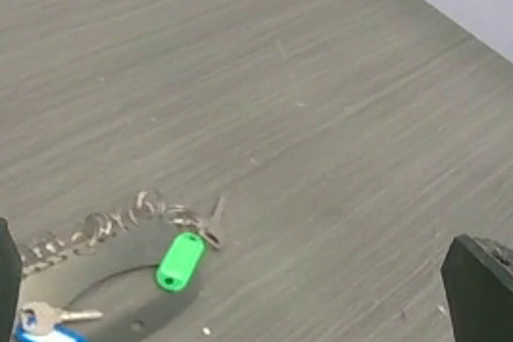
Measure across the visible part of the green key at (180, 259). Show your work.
Real size: about 4.4 cm
Edges: (167, 288), (193, 235)
Size in the image = sqrt((193 - 167)^2 + (288 - 235)^2) = 59 px
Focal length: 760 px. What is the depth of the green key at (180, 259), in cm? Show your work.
Distance = focal length * real size / size in the image = 760 * 4.4 / 59 = 56.7 cm
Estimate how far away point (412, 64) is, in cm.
78.7
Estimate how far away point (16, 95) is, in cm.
61.4
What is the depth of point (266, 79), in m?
0.707
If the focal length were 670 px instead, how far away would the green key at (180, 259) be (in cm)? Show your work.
Distance = focal length * real size / size in the image = 670 * 4.4 / 59 = 50.0 cm
